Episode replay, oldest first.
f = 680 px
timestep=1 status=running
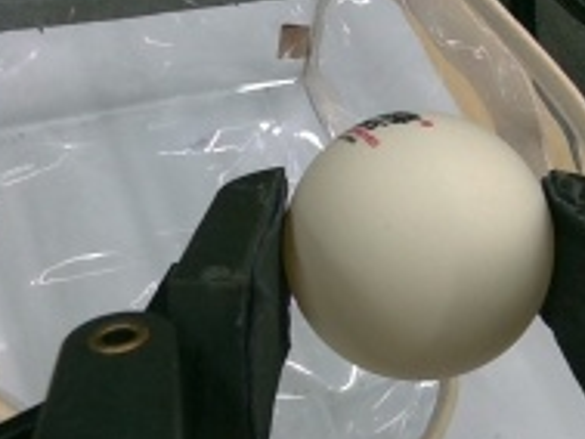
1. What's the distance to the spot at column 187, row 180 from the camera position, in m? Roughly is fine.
Approximately 0.39 meters
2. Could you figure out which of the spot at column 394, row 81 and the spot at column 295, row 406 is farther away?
The spot at column 394, row 81
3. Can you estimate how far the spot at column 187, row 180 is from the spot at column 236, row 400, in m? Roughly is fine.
Approximately 0.32 meters
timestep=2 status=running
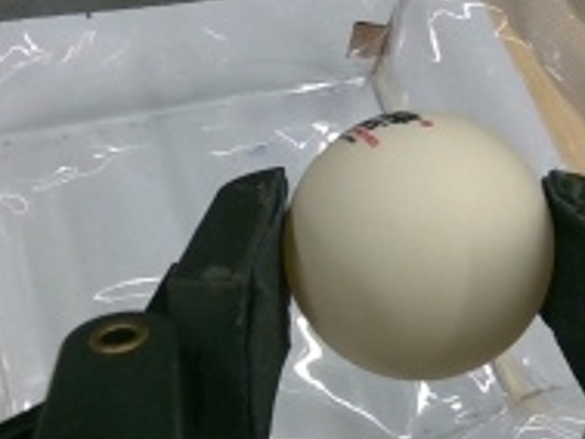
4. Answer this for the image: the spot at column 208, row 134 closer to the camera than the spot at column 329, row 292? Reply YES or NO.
NO
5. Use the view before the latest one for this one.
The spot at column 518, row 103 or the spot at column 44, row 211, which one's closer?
The spot at column 518, row 103
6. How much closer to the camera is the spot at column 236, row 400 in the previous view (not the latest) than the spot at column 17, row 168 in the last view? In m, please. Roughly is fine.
0.26 meters
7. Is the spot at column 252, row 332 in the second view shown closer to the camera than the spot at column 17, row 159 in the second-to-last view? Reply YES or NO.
YES
